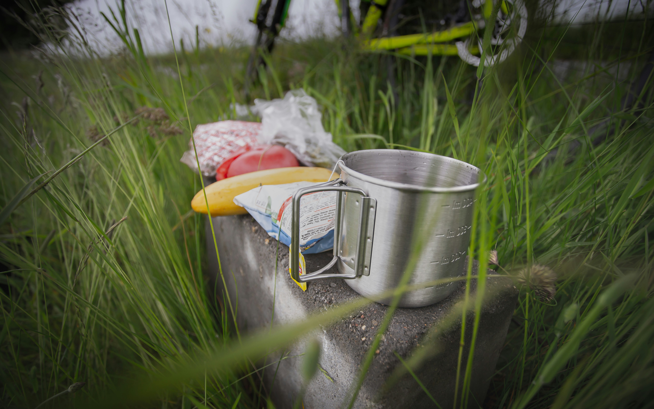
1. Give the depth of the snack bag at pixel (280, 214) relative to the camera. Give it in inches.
Approximately 11.0 inches.
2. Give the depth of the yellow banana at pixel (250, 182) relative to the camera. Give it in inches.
Approximately 13.9 inches.
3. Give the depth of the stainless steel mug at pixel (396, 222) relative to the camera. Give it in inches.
Approximately 8.2 inches.
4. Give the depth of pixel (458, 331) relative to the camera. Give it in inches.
Approximately 8.9 inches.
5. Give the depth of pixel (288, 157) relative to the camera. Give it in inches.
Approximately 16.7 inches.
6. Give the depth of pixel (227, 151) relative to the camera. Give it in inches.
Approximately 17.3 inches.
